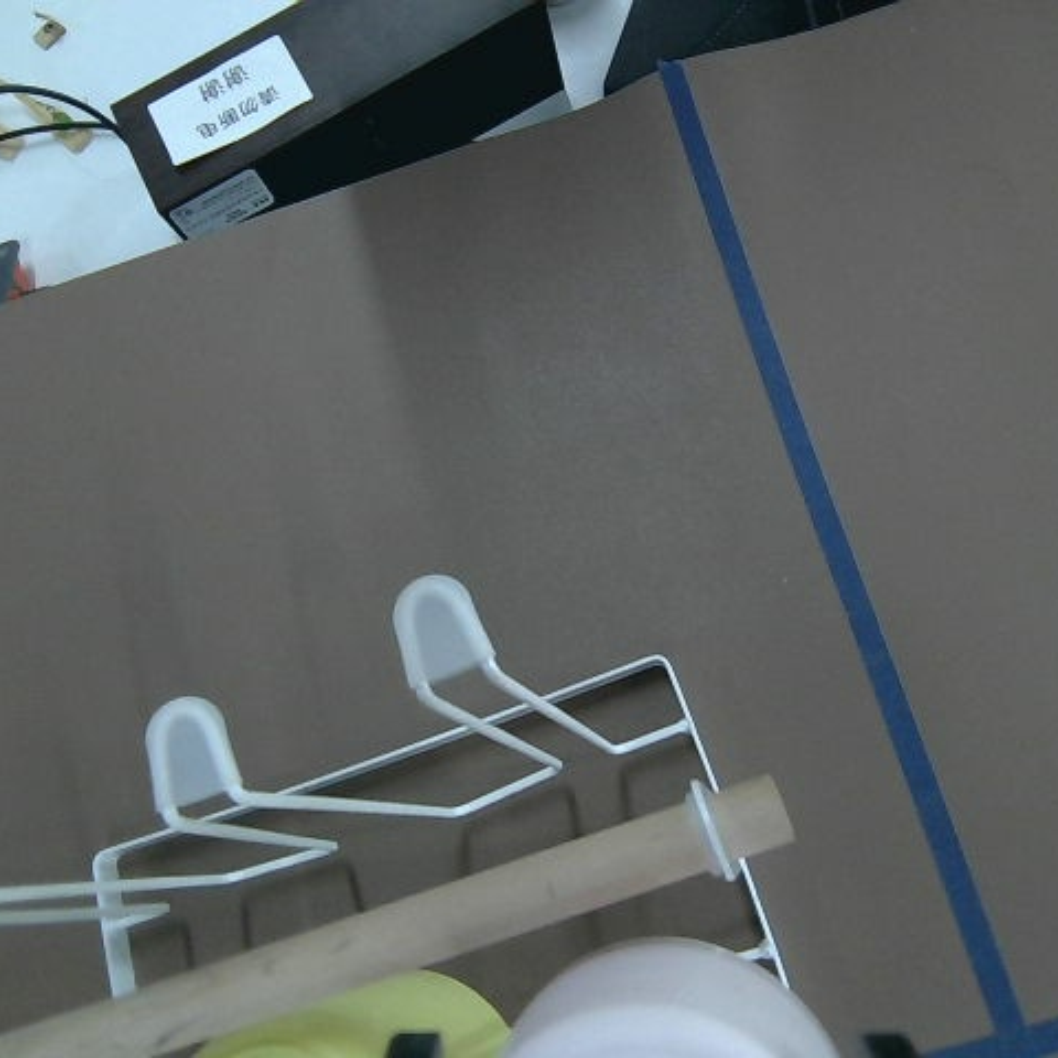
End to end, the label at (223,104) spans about 80 mm.
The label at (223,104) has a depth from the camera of 533 mm.
